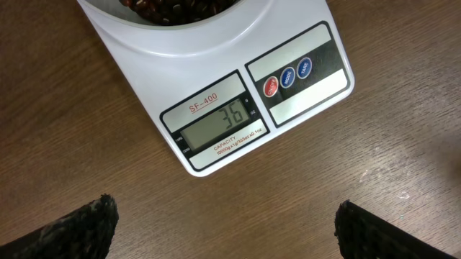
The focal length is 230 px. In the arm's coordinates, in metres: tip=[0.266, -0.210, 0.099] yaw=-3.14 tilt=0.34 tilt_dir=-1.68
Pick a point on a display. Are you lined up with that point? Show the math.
Display: at (229, 116)
Where the gripper would land: (225, 158)
Error right in the image ≈ 0.002 m
Error up in the image ≈ 0.034 m
Image right, in the arm's axes = (cos(yaw), sin(yaw)) = (cos(-3.14), sin(-3.14)) = (-1.000, -0.002)
Image up, in the arm's axes = (-sin(yaw), cos(yaw)) = (0.002, -1.000)
Move = error right * image right + error up * image up = 0.002 * (-1.000, -0.002) + 0.034 * (0.002, -1.000) = (-0.002, -0.034) m
Target = tip + move = (0.266, -0.210) + (-0.002, -0.034) = (0.264, -0.244) m
Distance to move = sqrt((-0.002)^2 + (-0.034)^2) = 0.034 m
Lined up (within 0.02 m)? 0.034 >= 0.02, so no
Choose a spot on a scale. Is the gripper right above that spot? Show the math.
Scale: at (235, 74)
Where the gripper would land: (225, 158)
Error right in the image ≈ 0.007 m
Error up in the image ≈ 0.065 m
Image right, in the arm's axes = (cos(yaw), sin(yaw)) = (cos(-3.14), sin(-3.14)) = (-1.000, -0.002)
Image up, in the arm's axes = (-sin(yaw), cos(yaw)) = (0.002, -1.000)
Move = error right * image right + error up * image up = 0.007 * (-1.000, -0.002) + 0.065 * (0.002, -1.000) = (-0.007, -0.065) m
Target = tip + move = (0.266, -0.210) + (-0.007, -0.065) = (0.259, -0.275) m
Distance to move = sqrt((-0.007)^2 + (-0.065)^2) = 0.065 m
Lined up (within 0.02 m)? 0.065 >= 0.02, so no
